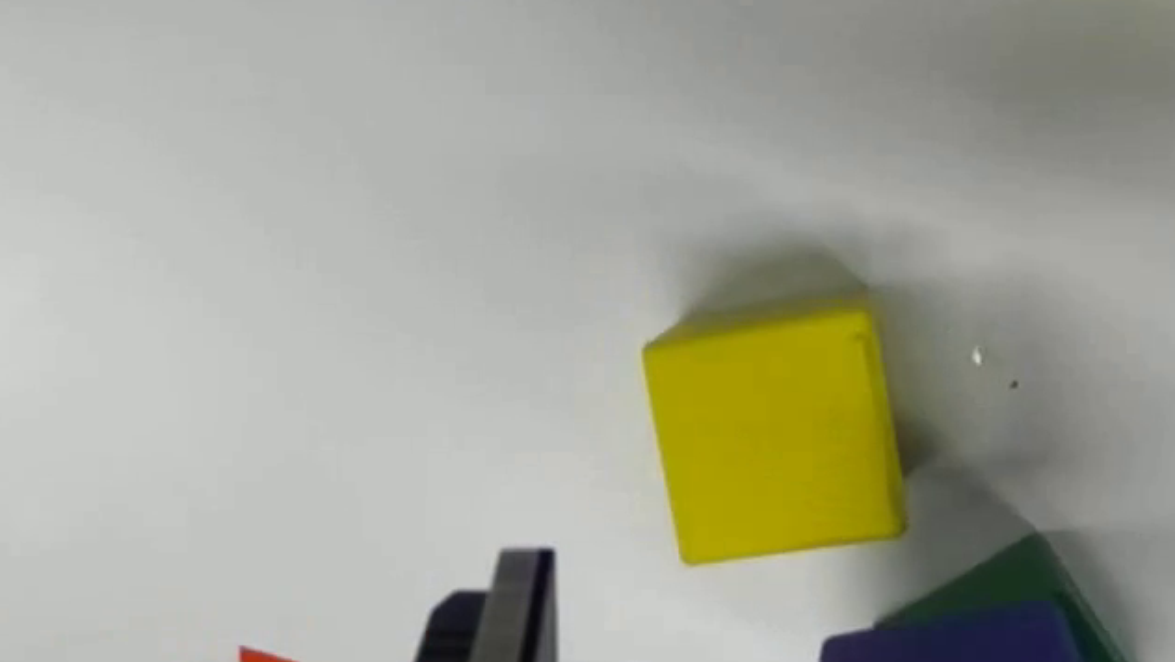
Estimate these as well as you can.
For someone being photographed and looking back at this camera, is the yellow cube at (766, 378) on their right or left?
left
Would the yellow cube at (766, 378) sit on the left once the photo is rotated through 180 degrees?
yes
